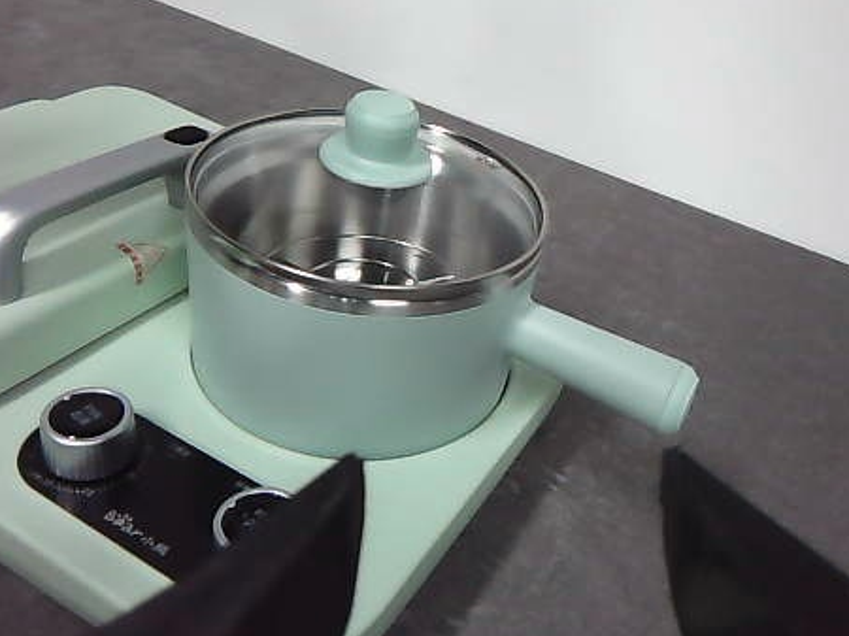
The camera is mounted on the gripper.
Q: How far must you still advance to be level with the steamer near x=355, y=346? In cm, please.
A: approx. 19.2 cm
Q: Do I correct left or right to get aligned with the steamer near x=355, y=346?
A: left
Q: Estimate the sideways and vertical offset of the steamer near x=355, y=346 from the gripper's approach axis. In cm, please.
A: 6.1 cm left and 7.2 cm down
